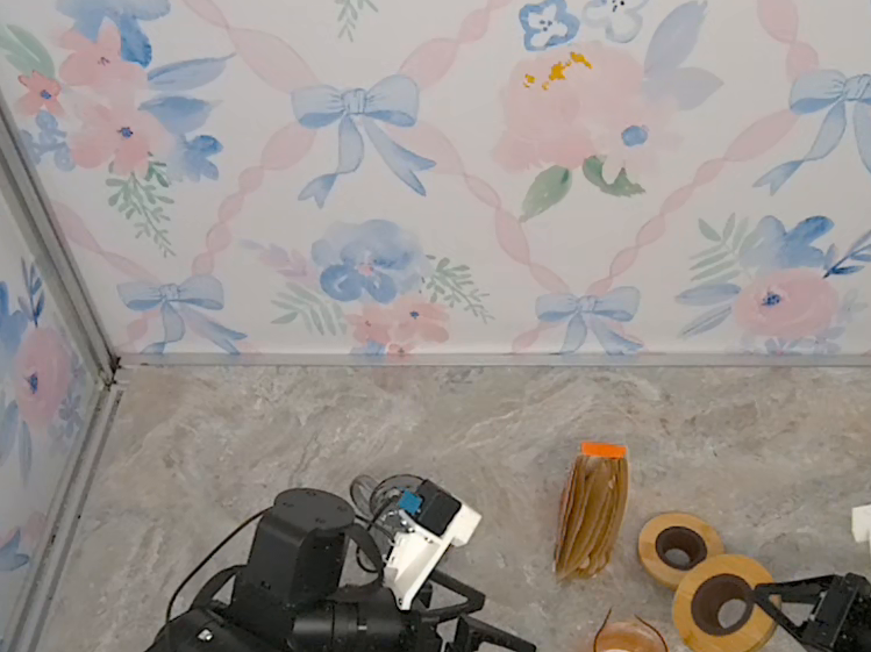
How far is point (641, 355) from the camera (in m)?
1.291
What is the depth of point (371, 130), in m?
1.024
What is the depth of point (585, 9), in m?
0.919
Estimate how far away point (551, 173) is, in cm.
106.9
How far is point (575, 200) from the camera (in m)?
1.090
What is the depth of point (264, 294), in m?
1.202
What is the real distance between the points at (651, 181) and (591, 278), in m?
0.162
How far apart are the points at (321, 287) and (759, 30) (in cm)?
62.3
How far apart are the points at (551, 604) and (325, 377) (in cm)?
47.1
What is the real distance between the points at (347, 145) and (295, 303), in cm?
26.2
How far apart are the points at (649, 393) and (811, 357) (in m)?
0.271
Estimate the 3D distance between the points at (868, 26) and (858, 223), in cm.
26.2
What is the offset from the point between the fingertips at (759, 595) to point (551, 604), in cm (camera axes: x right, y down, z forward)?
-16.4, 4.9, 22.8
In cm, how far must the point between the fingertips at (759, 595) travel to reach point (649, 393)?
49.1
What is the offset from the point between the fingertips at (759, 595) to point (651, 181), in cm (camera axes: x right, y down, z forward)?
-3.4, -46.1, 29.7
